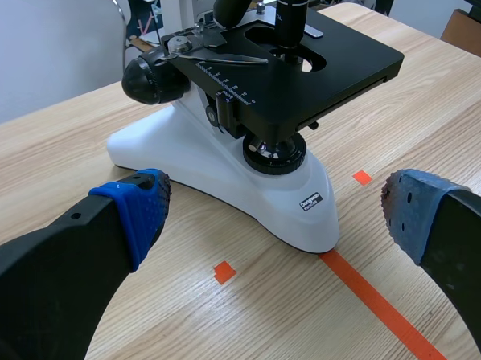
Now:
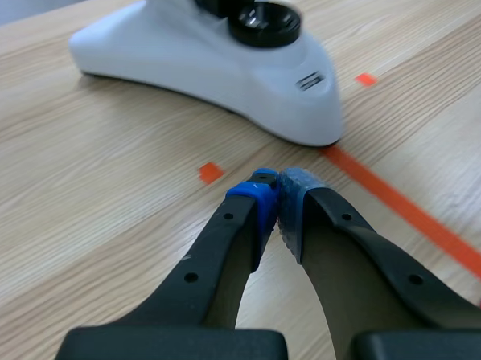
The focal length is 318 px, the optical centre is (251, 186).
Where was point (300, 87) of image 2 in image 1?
[302, 207]
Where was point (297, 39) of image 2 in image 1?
[301, 165]
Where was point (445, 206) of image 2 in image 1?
[423, 313]
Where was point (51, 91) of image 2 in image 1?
[89, 180]
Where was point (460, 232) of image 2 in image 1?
[435, 340]
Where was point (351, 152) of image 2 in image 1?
[344, 255]
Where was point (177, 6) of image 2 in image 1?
[201, 122]
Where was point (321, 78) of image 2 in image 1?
[320, 199]
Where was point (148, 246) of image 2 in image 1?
[171, 343]
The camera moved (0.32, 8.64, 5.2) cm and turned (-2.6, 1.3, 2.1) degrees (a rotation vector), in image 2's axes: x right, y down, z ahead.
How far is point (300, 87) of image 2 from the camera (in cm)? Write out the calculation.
In image 1: (302, 207)
Lens distortion: small
Without the rotation = (302, 207) rotated by (2.6, -1.3, -2.1) degrees = (295, 191)
Parallax in y = 191 - 87 = 104 px
Pixels from centre = 191 - 186 = 5 px
Depth = (focal length * move down - pixels from centre * move ahead) / parallax = (318 * 8.64 - 5 * 5.2) / 104 = (2747.52 - 26) / 104 = 2721.52 / 104 = 26.2 cm
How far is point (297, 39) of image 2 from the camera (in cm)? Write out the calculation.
In image 1: (301, 165)
Lens distortion: small
Without the rotation = (301, 165) rotated by (2.6, -1.3, -2.1) degrees = (293, 149)
Parallax in y = 149 - 39 = 110 px
Pixels from centre = 149 - 186 = -37 px
Depth = (focal length * move down - pixels from centre * move ahead) / parallax = (318 * 8.64 - (-37) * 5.2) / 110 = (2747.52 - (-192.4)) / 110 = 2939.92 / 110 = 26.7 cm
